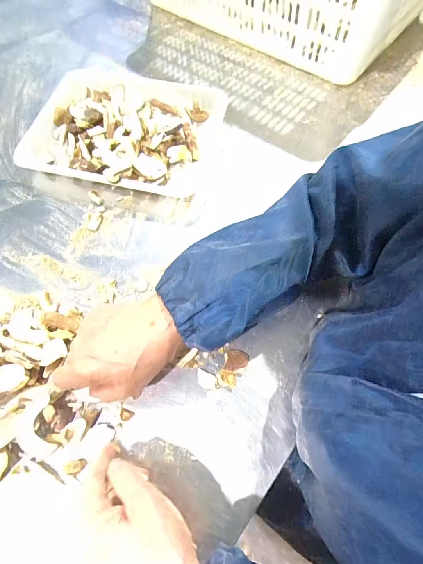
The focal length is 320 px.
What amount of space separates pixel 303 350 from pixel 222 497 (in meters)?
0.161

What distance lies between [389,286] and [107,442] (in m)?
0.286

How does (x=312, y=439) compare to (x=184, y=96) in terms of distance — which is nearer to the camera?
(x=312, y=439)

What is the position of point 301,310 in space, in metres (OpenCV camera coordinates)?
(0.102, 0.033, 0.366)

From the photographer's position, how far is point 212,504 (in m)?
0.294

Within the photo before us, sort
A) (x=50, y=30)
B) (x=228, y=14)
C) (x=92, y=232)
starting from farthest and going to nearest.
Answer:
(x=50, y=30) > (x=228, y=14) > (x=92, y=232)

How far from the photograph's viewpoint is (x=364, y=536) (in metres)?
0.192

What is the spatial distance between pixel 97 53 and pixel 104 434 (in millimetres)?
623

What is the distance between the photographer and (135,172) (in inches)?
16.69

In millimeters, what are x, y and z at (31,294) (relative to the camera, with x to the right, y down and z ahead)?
(-213, 15, 378)

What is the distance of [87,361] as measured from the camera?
0.271 meters

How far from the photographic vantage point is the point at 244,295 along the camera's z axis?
26.4 centimetres

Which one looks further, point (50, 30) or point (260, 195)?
point (50, 30)

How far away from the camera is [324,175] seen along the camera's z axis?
11.09 inches

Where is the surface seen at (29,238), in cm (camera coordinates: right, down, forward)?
(-23.4, -5.6, 41.2)

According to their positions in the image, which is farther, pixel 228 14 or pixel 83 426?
pixel 228 14

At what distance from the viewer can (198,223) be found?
0.410 metres

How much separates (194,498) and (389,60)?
69.6cm

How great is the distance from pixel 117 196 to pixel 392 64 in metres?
0.501

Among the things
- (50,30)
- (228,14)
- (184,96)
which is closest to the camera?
(184,96)

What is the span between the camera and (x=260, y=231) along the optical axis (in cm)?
28.2

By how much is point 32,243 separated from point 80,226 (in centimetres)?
6.3

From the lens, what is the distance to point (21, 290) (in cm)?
38.1
